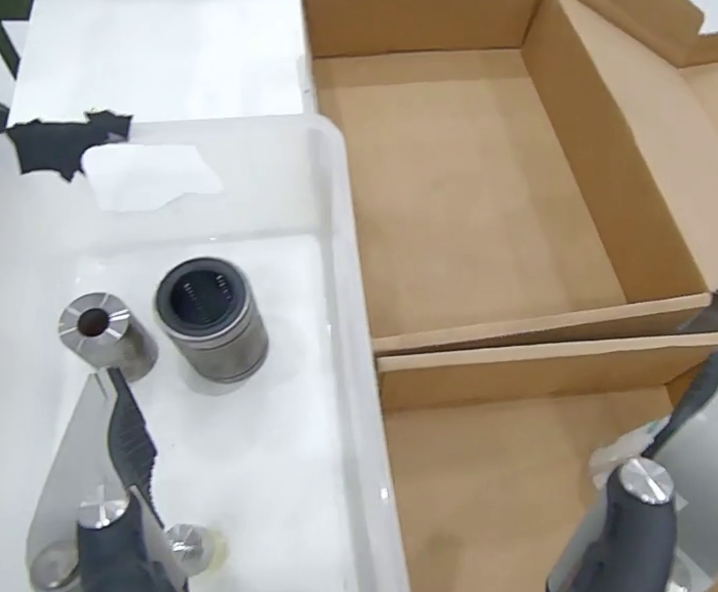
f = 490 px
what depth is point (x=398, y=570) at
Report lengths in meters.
0.182m
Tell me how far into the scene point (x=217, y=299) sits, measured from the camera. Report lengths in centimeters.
29.9cm
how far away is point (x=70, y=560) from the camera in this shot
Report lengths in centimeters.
8.0cm
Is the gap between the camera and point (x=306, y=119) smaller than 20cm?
Nope
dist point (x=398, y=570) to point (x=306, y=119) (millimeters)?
238mm
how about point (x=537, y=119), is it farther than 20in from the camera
Nope
